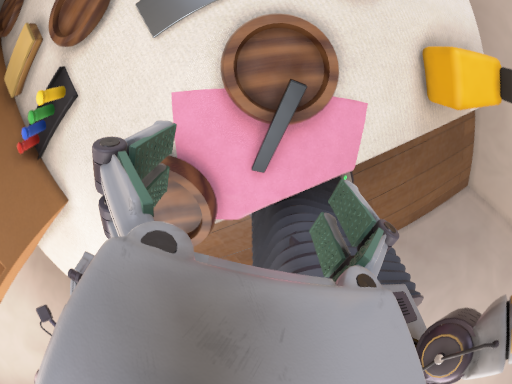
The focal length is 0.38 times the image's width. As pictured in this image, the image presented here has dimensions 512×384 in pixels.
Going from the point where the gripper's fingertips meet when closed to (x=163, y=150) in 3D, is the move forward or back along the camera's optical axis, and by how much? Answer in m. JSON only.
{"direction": "back", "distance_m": 0.028}

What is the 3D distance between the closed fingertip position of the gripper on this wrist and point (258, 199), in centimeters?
25.4

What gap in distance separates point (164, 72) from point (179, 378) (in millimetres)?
350

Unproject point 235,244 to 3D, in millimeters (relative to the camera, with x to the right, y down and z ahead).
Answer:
(-162, 415, 1504)

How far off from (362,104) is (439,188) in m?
1.87

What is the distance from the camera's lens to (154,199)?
0.11 meters

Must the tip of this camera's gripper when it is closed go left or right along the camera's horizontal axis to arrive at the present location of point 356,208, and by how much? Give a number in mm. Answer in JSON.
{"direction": "right", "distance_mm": 61}

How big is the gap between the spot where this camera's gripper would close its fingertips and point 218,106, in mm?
215

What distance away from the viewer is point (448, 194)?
4.382ft

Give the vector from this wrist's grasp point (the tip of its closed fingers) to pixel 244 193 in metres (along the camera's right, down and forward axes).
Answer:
(-0.019, 0.008, 0.246)

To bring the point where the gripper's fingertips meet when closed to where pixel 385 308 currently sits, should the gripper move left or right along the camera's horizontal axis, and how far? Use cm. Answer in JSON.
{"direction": "right", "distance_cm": 3.7}

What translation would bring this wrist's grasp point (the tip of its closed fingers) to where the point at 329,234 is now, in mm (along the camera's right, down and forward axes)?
(52, 34, -7)

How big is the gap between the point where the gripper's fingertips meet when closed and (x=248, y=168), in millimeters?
223

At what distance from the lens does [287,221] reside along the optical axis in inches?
19.69

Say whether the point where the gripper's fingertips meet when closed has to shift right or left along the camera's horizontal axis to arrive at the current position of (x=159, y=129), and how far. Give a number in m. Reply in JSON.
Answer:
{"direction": "left", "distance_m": 0.048}

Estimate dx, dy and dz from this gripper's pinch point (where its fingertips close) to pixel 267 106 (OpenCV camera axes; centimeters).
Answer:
(2.0, -12.5, 15.0)

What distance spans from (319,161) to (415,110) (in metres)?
0.25

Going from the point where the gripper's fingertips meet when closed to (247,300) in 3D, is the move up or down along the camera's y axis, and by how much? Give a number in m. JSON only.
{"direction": "down", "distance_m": 0.025}

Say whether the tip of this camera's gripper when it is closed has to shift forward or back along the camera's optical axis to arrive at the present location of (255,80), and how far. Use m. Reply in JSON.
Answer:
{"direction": "forward", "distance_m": 0.130}

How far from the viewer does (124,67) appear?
0.774 ft
